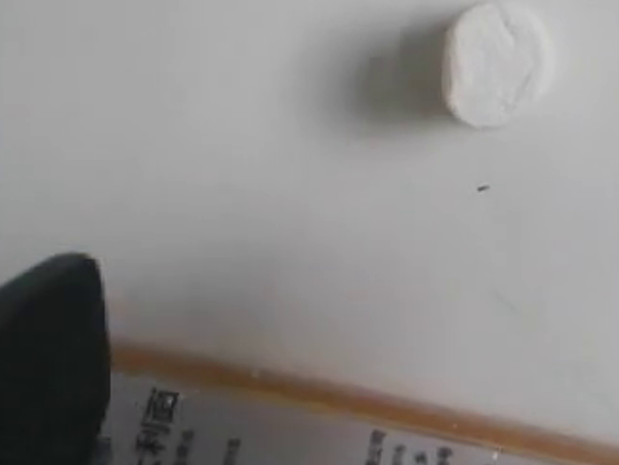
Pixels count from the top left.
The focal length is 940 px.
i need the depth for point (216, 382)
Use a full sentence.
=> Point (216, 382) is at a depth of 18.7 centimetres.
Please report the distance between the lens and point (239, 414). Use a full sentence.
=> From the lens, point (239, 414) is about 18.5 centimetres away.
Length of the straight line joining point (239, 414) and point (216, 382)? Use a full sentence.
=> The 3D distance between point (239, 414) and point (216, 382) comes to 0.8 centimetres.
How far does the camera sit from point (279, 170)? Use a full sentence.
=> Along the camera's viewing axis, point (279, 170) is 18.8 centimetres out.
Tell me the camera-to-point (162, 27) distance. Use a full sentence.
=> From the lens, point (162, 27) is about 18.7 centimetres away.
